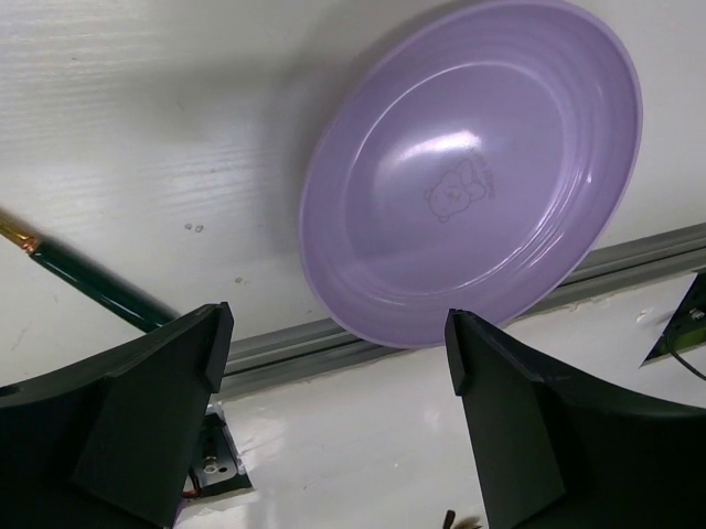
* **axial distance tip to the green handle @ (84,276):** 4.4 cm
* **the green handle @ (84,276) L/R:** left
